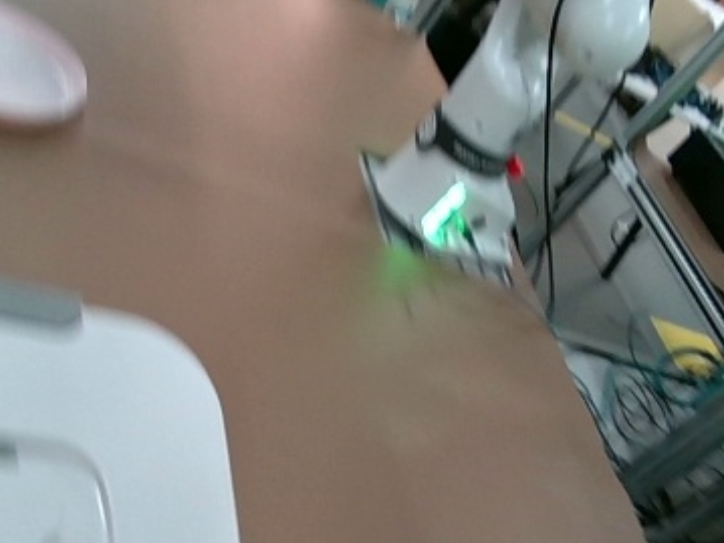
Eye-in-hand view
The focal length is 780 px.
The spot at (446, 303) sits 39.9 inches from the camera.
Between the spot at (269, 509) and the spot at (61, 192), the one that lies farther from the camera is the spot at (61, 192).
The spot at (357, 67) sits 56.0 inches from the camera.
The spot at (527, 289) and the spot at (489, 509) differ in depth, and the closer of them is the spot at (489, 509).
